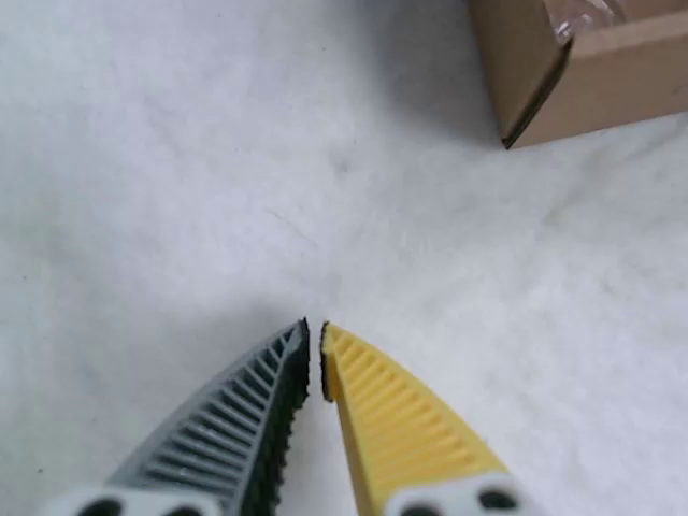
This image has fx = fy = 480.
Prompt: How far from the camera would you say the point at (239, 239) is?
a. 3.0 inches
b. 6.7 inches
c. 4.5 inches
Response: b

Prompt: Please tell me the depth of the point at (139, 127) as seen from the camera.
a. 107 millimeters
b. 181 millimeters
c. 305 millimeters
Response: b

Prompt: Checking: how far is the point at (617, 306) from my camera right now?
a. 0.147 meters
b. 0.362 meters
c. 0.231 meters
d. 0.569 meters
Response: a

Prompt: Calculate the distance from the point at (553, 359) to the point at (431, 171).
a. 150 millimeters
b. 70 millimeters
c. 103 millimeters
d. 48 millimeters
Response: b

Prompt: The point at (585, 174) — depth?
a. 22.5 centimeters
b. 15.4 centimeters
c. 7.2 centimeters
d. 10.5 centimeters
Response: b

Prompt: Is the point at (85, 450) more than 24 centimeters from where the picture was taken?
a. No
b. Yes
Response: a

